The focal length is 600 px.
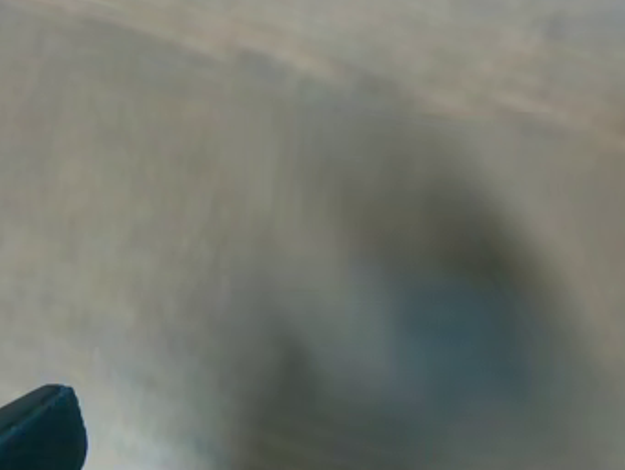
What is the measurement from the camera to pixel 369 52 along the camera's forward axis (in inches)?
11.68

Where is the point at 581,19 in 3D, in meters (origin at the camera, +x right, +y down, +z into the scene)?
(0.151, -0.121, 0.318)

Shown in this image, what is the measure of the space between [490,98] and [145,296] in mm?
185

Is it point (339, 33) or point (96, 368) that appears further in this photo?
point (339, 33)

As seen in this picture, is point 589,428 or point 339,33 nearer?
point 589,428

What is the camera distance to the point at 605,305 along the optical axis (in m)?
0.244

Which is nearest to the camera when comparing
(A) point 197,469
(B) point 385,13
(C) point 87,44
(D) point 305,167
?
(A) point 197,469

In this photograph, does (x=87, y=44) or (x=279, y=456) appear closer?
(x=279, y=456)

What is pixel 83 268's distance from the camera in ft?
0.783

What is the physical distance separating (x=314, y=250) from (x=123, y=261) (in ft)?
0.248

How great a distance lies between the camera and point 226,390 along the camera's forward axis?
0.221m

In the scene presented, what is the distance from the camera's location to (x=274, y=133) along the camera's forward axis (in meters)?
0.272

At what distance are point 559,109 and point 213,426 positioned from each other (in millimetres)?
218

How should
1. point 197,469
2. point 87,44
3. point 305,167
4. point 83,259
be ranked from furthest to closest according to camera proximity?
point 87,44 > point 305,167 > point 83,259 > point 197,469

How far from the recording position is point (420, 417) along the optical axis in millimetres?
220

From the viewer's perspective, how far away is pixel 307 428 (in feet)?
0.712

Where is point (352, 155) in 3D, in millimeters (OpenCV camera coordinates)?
(19, -36, 269)

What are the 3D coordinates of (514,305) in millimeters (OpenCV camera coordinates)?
(83, 29, 241)

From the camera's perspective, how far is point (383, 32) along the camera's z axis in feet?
0.995

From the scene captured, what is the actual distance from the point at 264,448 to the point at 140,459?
42 millimetres

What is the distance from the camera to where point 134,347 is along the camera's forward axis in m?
0.226

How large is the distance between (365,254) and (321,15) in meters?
0.136

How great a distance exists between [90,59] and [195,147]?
0.071 metres
